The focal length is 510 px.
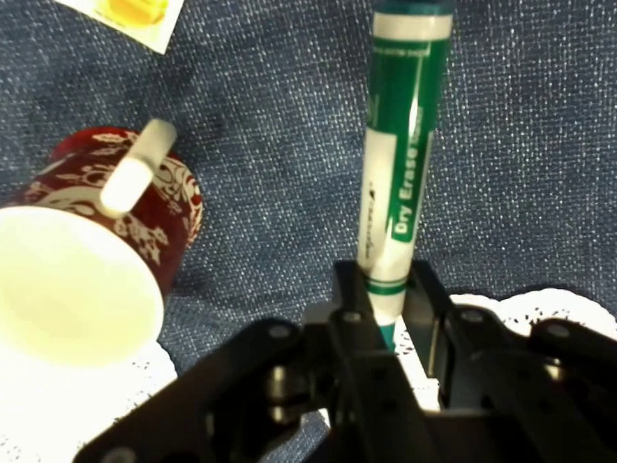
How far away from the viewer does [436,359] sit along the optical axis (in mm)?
135

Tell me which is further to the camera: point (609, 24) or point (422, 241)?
point (422, 241)

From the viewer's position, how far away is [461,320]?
0.415 ft

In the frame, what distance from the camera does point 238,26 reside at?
0.799 ft

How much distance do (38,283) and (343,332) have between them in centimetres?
16.4

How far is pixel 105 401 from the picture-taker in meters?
0.383

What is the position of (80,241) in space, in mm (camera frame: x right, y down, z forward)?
(-92, 4, 203)

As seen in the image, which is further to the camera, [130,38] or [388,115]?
[130,38]

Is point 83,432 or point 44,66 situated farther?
point 83,432

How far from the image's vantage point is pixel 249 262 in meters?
0.317

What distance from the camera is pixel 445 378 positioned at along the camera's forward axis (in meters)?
0.130

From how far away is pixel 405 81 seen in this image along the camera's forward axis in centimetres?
12.4

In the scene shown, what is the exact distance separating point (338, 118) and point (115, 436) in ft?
0.690

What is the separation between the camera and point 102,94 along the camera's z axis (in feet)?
0.856

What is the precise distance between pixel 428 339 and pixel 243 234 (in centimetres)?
18.2

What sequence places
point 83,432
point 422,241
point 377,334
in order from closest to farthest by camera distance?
point 377,334 → point 422,241 → point 83,432

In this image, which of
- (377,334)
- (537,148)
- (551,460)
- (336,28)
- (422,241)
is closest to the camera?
(551,460)

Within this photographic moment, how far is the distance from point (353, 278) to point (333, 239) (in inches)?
6.09

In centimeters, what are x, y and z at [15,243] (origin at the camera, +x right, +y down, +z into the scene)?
(-12.2, 0.5, 20.8)

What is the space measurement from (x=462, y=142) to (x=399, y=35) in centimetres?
16.9

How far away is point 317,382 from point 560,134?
8.63 inches

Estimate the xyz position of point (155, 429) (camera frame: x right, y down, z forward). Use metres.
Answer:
(-0.027, 0.034, 0.087)

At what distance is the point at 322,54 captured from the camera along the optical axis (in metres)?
0.251
